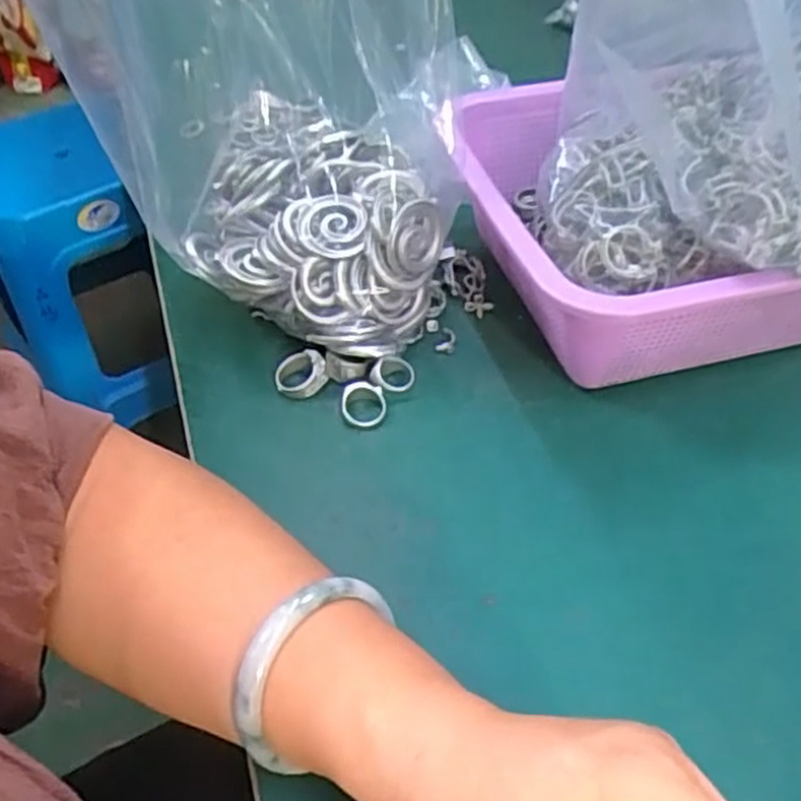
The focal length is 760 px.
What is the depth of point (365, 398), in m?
0.390
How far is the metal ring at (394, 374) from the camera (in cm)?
40.8
